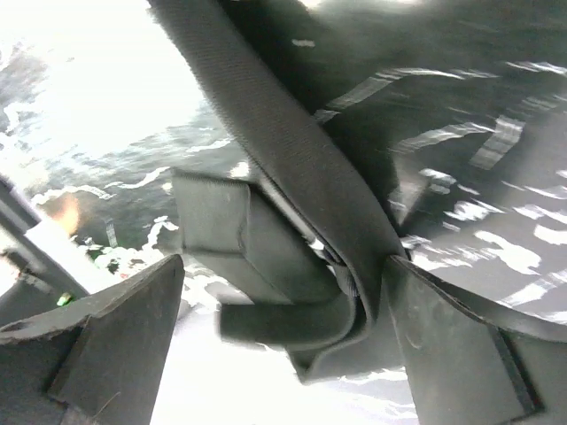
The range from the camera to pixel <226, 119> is 106 mm.
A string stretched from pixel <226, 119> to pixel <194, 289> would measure 164 mm.
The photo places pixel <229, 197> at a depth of 159 mm.
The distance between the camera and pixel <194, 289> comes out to 242 mm.
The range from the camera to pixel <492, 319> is 81 mm.
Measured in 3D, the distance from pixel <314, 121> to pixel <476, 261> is 83 mm.
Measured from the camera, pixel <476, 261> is 135 mm away.
